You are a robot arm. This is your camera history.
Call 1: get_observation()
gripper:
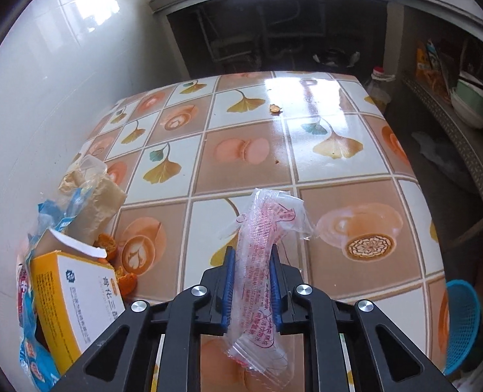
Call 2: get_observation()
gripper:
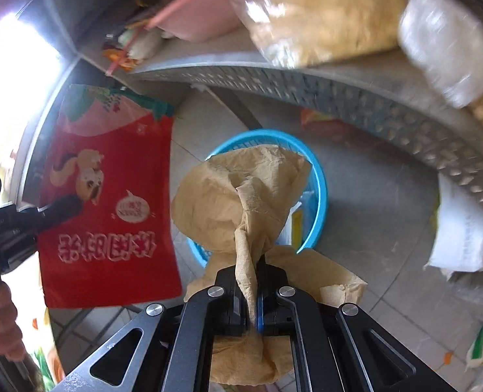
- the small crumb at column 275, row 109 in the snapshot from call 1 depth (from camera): 10.8 inches.
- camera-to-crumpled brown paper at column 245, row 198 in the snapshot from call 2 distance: 4.3 inches.
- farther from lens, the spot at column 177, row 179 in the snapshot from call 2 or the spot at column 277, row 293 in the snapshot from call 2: The spot at column 177, row 179 in the snapshot from call 2.
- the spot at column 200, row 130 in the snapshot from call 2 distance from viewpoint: 30.5 inches.
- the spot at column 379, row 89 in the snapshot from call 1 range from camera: 23.8 inches.
